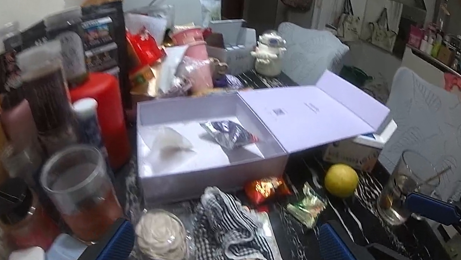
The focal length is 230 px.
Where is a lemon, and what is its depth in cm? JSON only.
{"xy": [341, 180], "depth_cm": 32.5}
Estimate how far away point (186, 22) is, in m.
0.955
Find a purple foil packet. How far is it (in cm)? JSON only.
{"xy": [229, 134], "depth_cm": 39.8}
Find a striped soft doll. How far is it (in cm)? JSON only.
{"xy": [237, 245], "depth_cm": 22.2}
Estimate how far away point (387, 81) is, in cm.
172.3
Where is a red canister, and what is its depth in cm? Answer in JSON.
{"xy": [100, 119], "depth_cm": 29.5}
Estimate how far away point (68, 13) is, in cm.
20.4
